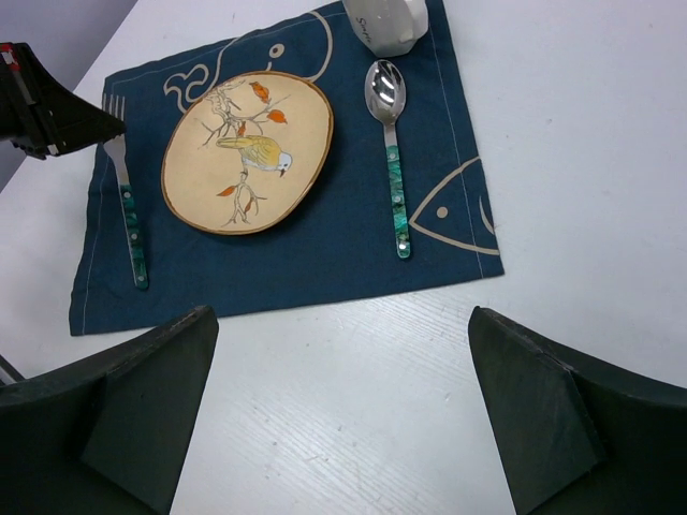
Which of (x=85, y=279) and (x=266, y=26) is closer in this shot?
(x=85, y=279)

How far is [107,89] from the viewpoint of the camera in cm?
58.0

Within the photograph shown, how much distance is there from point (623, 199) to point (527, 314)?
12.6 centimetres

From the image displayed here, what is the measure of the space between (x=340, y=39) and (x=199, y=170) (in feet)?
0.728

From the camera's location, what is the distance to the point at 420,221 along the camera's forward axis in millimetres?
387

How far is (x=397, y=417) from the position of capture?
342mm

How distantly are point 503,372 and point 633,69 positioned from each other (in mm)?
398

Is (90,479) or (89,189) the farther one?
(89,189)

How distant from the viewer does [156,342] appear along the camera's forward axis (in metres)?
0.106

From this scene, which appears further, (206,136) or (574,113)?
(206,136)

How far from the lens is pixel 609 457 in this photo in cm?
7.0

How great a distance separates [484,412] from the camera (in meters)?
0.325

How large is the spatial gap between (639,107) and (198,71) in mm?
487

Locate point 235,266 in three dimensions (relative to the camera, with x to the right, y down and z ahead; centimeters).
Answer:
(-10.5, 1.1, 42.7)

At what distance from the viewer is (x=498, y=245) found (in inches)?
14.28

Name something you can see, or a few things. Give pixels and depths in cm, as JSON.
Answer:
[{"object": "dark blue cloth placemat", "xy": [322, 258], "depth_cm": 40.4}, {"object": "round cream bird-painted plate", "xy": [248, 150], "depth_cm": 46.1}]

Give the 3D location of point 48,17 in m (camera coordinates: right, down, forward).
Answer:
(-0.400, -0.327, 0.575)

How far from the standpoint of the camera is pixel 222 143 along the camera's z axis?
0.477m
